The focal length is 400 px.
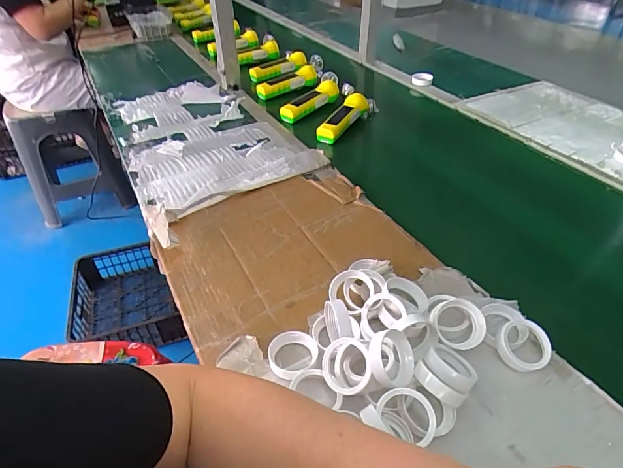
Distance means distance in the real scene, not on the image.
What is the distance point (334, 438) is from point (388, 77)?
0.846 m

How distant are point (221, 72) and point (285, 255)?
421 mm

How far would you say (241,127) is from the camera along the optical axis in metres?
0.757

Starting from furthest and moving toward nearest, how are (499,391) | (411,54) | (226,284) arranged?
(411,54), (226,284), (499,391)

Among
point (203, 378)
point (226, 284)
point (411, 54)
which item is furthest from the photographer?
point (411, 54)

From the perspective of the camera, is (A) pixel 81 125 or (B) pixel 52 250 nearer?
(A) pixel 81 125

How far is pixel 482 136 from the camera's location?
78.9 centimetres

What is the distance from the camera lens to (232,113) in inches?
29.55

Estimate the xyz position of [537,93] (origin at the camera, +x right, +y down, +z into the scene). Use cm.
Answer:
(46.3, -28.6, 82.3)

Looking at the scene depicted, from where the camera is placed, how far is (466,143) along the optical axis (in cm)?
81.1

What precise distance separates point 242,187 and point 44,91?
0.692m

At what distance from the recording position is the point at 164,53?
885 mm

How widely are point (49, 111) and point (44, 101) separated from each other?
0.122ft

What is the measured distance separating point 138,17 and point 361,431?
0.875 metres

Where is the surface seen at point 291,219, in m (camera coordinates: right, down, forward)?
(-0.030, -0.021, 0.602)

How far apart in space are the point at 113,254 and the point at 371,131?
901 mm

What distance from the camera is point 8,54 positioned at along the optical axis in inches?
34.12

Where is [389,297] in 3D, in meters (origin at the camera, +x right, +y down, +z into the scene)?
(0.085, 0.068, 0.436)

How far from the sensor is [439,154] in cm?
84.4

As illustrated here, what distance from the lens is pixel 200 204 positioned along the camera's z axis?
0.601 metres

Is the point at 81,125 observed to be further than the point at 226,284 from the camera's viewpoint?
Yes

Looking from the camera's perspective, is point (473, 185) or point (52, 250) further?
point (52, 250)

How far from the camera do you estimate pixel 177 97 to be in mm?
789
